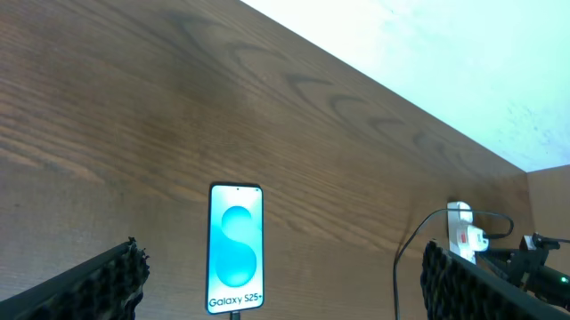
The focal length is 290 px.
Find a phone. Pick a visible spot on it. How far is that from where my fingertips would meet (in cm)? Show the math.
Where the fingertips would meet: at (284, 262), depth ~ 9.5 cm
Phone: at (234, 268), depth ~ 36.7 cm
Ahead = object depth - fingertip depth = 36.7 - 9.5 = 27.2 cm
Right of the fingertips ~ -6.6 cm
Down from the fingertips ~ 10.3 cm
Straight-line distance = sqrt(ahead**2 + right**2 + down**2) = sqrt(27.2**2 + (-6.6)**2 + 10.3**2) = 29.8 cm
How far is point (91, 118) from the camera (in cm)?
33.0
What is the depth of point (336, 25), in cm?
50.5
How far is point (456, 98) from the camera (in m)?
0.640
